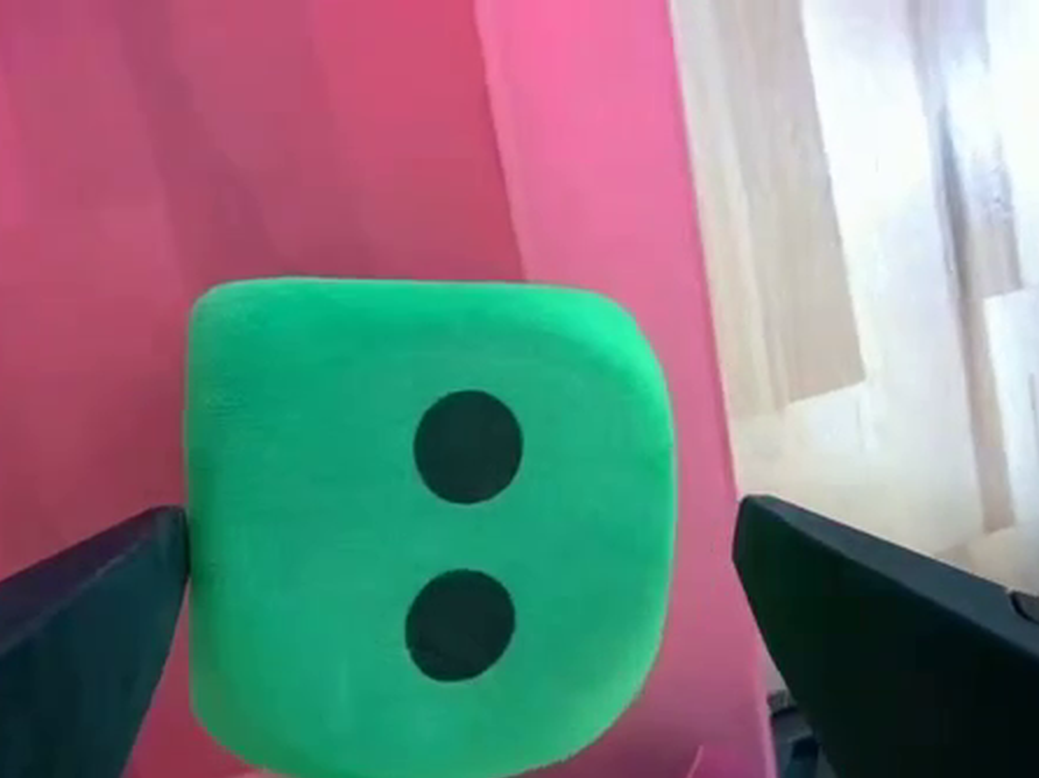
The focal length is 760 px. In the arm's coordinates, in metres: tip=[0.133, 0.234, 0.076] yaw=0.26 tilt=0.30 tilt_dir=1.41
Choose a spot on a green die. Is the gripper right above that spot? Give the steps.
Green die: at (429, 441)
Spot straight below the gripper: (481, 544)
Gap right in the image ≈ -0.008 m
Gap up in the image ≈ 0.016 m
Image right, in the arm's axes = (cos(yaw), sin(yaw)) = (cos(0.26), sin(0.26)) = (0.966, 0.257)
Image up, in the arm's axes = (-sin(yaw), cos(yaw)) = (-0.257, 0.966)
Move = gap right · image right + gap up · image up = -0.008 · (0.966, 0.257) + 0.016 · (-0.257, 0.966) = (-0.012, 0.013) m
Target = tip + move = (0.133, 0.234) + (-0.012, 0.013) = (0.121, 0.247) m
Length of the move = √((-0.012)² + 0.013²) = 0.018 m
Lined up (within 0.02 m)? 0.018 < 0.02, so yes
